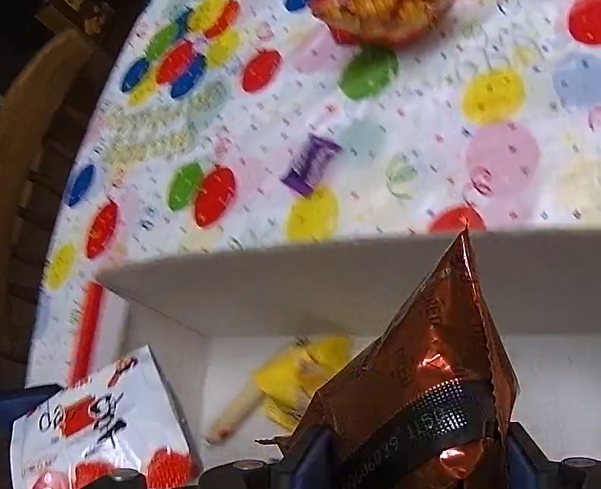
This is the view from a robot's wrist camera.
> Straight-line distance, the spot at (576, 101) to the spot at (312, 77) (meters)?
My estimate is 0.197 m.
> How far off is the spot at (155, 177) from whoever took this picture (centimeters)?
46.6 cm or so.
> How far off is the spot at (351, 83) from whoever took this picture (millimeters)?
I'd say 398 mm.
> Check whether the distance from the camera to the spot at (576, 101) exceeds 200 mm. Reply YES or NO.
YES.
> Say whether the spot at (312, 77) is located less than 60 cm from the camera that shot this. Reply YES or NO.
YES.
